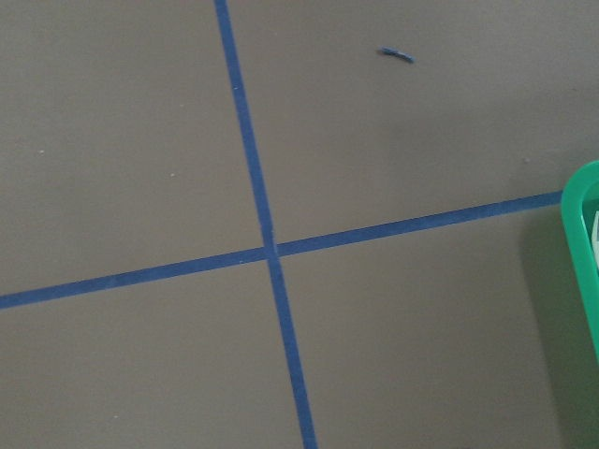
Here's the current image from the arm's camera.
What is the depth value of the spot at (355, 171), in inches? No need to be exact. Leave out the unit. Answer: 13
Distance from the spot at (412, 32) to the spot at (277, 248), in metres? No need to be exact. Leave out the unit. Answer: 0.21
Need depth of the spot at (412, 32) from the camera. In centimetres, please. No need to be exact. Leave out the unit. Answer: 35
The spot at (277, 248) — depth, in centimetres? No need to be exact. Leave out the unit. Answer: 34
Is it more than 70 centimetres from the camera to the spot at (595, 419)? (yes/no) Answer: No.
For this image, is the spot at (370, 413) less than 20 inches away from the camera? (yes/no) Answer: Yes.
